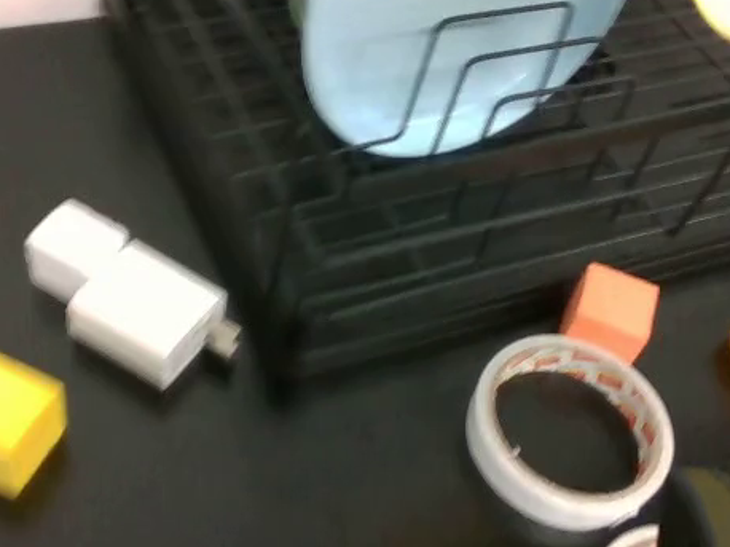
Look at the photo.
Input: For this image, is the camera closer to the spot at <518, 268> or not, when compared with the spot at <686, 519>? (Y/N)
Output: N.
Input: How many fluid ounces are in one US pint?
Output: 16 fluid ounces
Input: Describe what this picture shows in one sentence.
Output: A black wire rack holding a pale blue dish stands on a dark surface, with colored blocks, a white object with a metal tip and a roll of tape around it.
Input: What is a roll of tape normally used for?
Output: Sticking or sealing things together
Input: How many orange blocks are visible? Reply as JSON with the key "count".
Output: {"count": 1}
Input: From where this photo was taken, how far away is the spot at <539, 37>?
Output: 537 mm.
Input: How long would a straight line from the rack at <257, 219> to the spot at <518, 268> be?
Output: 141 mm.
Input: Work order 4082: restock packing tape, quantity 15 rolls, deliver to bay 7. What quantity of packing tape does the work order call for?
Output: 15 rolls
